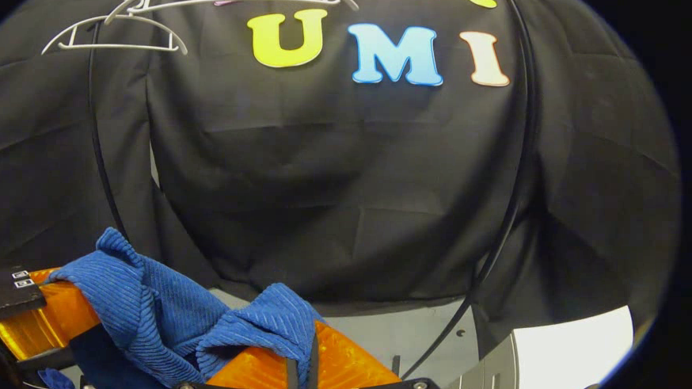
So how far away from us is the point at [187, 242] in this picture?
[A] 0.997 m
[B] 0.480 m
A
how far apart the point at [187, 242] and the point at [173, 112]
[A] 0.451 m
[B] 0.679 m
B
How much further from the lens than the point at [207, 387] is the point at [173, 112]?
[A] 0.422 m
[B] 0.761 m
B
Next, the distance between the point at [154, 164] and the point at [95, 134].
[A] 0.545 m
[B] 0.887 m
A
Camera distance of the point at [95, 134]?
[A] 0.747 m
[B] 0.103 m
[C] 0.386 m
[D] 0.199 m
C
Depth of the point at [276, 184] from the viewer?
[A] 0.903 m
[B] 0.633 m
A
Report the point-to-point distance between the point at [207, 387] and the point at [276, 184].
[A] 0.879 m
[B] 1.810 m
A
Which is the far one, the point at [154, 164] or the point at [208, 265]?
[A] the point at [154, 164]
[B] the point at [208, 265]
B
